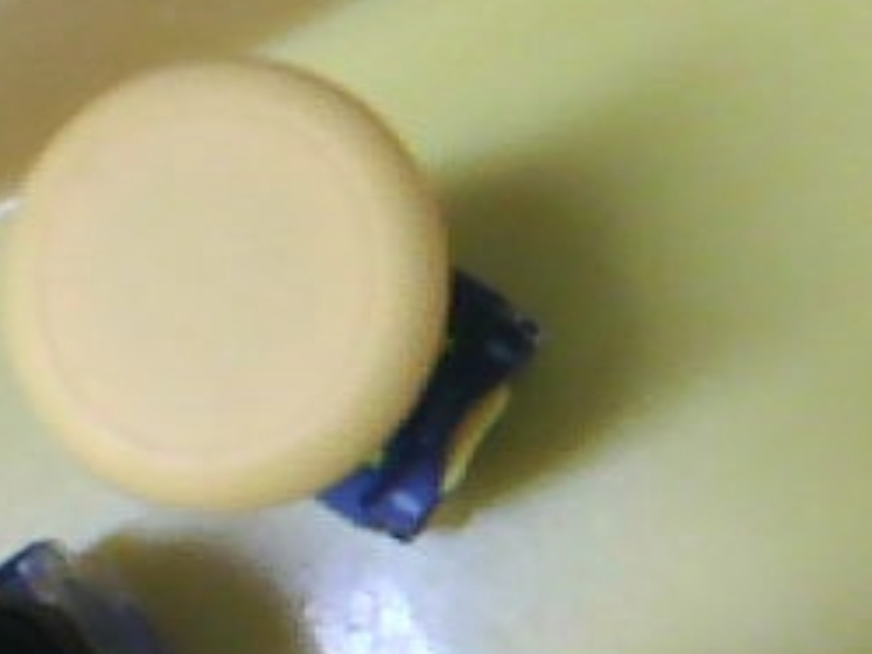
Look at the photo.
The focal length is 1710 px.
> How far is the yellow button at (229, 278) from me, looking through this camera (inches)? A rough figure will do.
6
